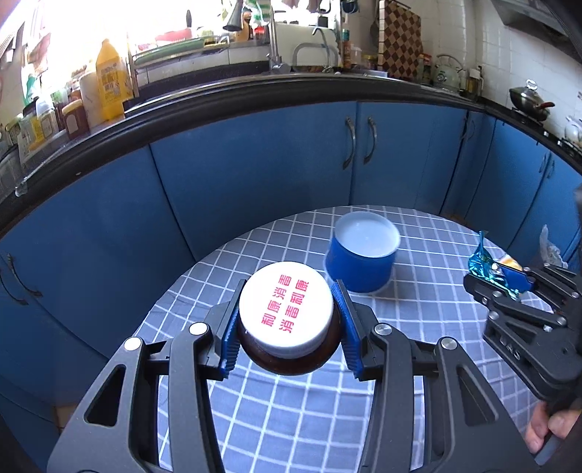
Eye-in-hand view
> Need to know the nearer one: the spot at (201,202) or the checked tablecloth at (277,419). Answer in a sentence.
Comparing the spot at (201,202) with the checked tablecloth at (277,419), the nearer to the camera is the checked tablecloth at (277,419).
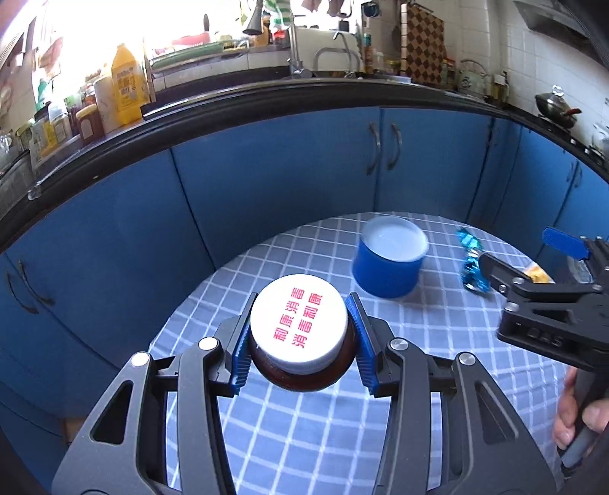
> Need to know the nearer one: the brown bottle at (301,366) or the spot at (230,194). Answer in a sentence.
Comparing the brown bottle at (301,366) with the spot at (230,194), the nearer to the camera is the brown bottle at (301,366).
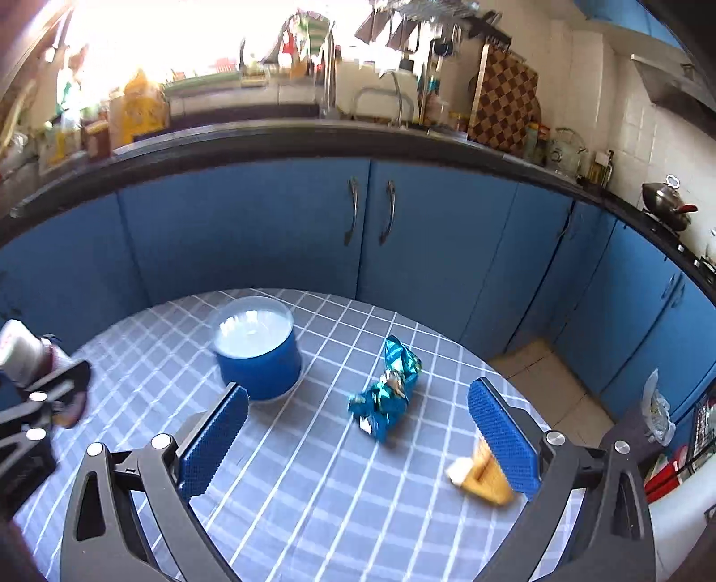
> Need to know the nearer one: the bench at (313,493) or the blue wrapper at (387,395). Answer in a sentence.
Comparing the bench at (313,493) with the blue wrapper at (387,395), the nearer to the camera is the bench.
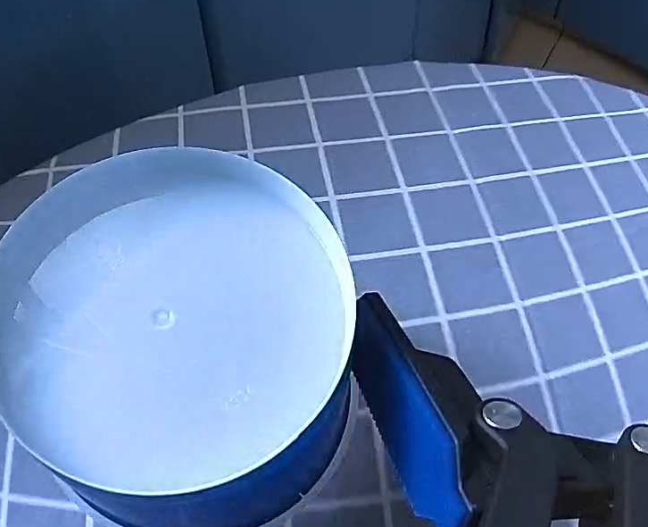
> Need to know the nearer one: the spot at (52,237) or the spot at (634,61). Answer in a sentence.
Comparing the spot at (52,237) with the spot at (634,61), the nearer to the camera is the spot at (52,237).
